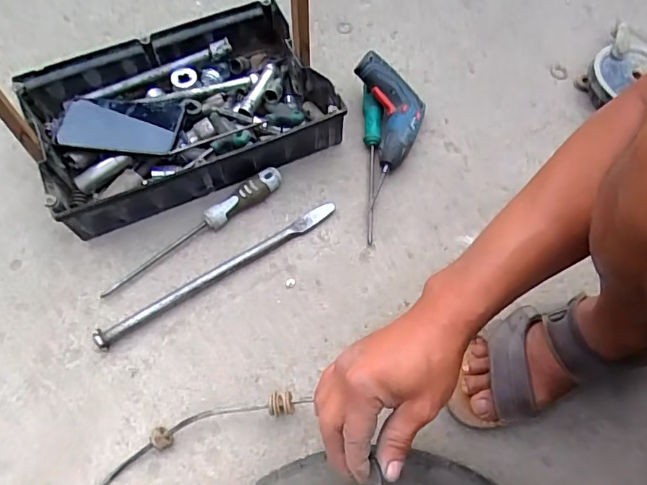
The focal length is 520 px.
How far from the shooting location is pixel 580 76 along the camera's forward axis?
2.411ft

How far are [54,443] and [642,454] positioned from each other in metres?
0.624

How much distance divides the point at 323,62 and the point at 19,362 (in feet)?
1.775

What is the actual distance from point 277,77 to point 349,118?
108 millimetres

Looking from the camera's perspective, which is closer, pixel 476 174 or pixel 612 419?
pixel 612 419

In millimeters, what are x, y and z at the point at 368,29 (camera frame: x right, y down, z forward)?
(67, -315, 757)

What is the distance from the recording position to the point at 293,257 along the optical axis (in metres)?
0.638

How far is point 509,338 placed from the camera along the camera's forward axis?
0.555 metres

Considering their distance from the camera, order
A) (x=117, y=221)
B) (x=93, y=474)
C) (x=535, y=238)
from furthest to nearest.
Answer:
(x=117, y=221) → (x=93, y=474) → (x=535, y=238)

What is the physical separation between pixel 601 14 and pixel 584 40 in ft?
0.189

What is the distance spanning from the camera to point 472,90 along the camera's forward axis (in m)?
0.728

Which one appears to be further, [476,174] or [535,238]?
[476,174]

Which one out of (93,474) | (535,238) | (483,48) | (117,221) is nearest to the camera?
(535,238)

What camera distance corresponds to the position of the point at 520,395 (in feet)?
1.746

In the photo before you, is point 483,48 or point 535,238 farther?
point 483,48

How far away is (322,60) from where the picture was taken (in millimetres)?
750

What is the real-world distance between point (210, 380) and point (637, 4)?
0.824 meters

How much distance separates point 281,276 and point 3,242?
0.334 meters

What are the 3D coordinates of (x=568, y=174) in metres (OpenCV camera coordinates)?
(0.186, -0.052, 0.383)

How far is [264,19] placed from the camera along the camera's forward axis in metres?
0.691

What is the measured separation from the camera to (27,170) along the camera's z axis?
661 mm

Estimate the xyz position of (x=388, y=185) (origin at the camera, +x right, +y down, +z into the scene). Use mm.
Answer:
(86, -75, 669)

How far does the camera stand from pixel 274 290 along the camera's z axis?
2.044ft
